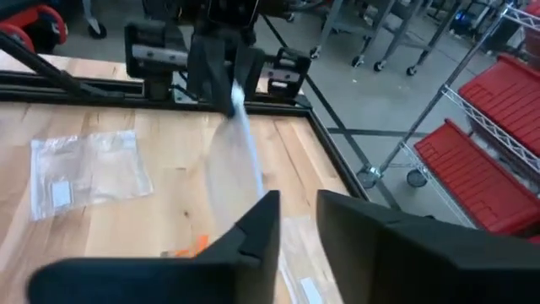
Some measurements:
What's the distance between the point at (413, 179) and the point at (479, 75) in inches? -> Roughly 32.4 inches.
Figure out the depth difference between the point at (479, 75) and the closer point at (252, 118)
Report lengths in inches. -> About 19.2 inches.
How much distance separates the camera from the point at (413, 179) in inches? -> I'd estimate 70.8 inches.
